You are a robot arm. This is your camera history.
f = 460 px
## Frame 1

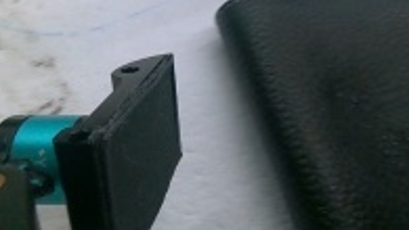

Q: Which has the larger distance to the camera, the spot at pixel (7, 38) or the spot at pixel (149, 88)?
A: the spot at pixel (7, 38)
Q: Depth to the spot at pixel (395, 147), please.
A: ~4.4 in
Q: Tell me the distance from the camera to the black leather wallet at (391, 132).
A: ~4.5 in
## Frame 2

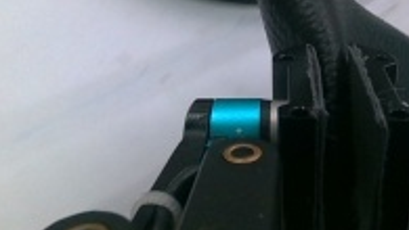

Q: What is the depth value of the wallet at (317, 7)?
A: ~4.6 in
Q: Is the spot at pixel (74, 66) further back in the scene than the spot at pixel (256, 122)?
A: yep
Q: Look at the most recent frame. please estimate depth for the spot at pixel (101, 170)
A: ~6.7 in
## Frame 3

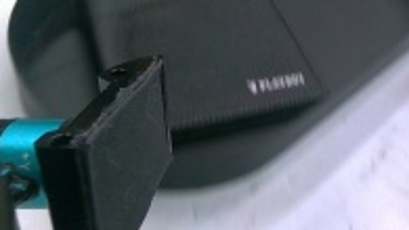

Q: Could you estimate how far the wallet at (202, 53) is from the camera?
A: ~9.5 in
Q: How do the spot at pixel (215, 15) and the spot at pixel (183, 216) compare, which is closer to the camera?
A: the spot at pixel (183, 216)
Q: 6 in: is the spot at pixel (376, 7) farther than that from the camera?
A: yep
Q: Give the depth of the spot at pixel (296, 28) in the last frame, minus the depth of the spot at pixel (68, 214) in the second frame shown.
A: 5.2 in
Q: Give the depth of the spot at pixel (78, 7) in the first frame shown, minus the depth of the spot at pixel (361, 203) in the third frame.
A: -2.7 in
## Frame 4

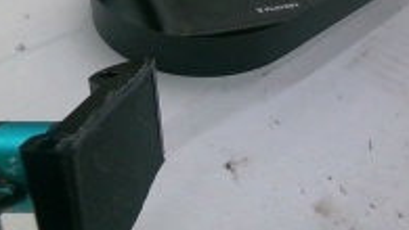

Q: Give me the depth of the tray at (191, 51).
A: ~10.5 in
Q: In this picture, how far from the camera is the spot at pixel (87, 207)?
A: ~3.0 in
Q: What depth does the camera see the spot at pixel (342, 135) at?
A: ~9.8 in
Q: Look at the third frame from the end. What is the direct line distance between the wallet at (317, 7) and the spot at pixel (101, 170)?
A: ~3.8 in
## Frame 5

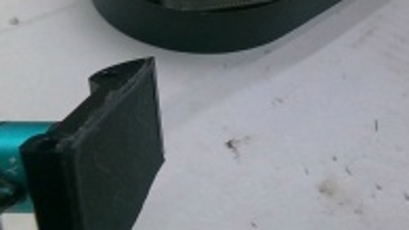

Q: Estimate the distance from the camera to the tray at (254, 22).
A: ~10.3 in
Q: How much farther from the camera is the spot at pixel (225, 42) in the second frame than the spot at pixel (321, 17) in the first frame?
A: 3.5 in
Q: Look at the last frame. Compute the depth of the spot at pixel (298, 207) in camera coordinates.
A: ~7.9 in
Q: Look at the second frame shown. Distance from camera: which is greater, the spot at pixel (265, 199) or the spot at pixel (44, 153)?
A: the spot at pixel (44, 153)
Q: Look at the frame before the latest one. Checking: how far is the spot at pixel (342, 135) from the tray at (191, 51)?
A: ~3.9 in
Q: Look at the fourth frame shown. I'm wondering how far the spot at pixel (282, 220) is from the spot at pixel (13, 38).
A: ~8.0 in
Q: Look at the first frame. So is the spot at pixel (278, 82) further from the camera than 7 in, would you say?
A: nope
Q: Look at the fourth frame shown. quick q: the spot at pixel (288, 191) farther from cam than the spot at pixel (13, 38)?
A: nope
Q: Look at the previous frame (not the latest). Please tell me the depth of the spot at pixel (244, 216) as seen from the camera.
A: ~8.4 in
